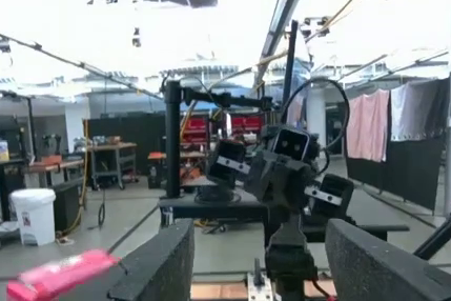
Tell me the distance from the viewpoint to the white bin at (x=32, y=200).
361.6 centimeters

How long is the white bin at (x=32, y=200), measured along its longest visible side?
60.1 centimeters

